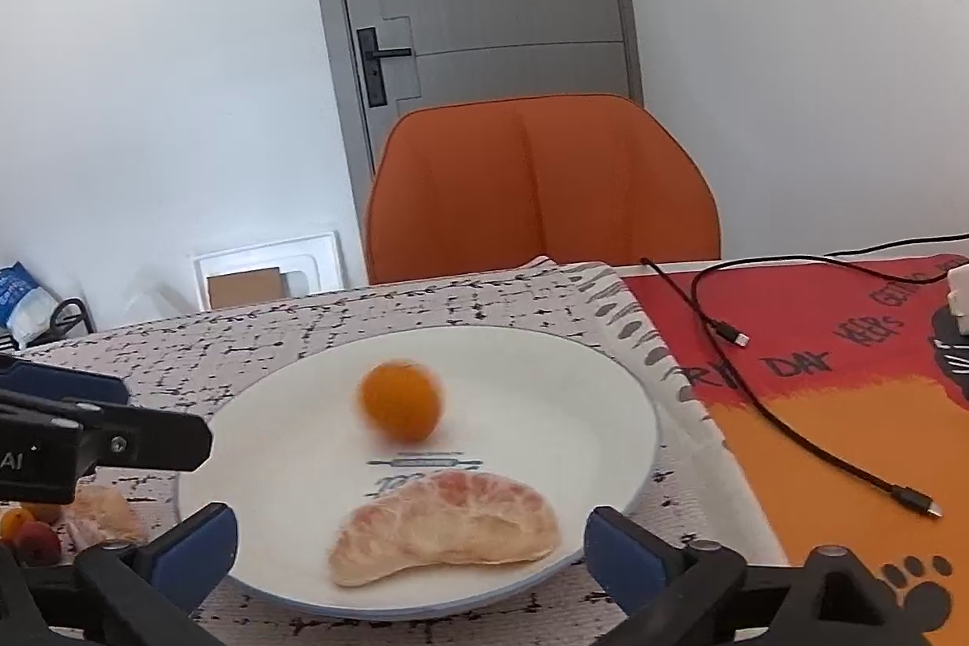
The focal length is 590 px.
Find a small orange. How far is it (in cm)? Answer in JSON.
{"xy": [401, 399], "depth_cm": 27.9}
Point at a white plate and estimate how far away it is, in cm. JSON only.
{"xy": [538, 409], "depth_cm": 28.4}
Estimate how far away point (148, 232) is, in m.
1.734
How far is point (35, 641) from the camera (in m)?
0.055
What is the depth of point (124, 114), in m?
1.561
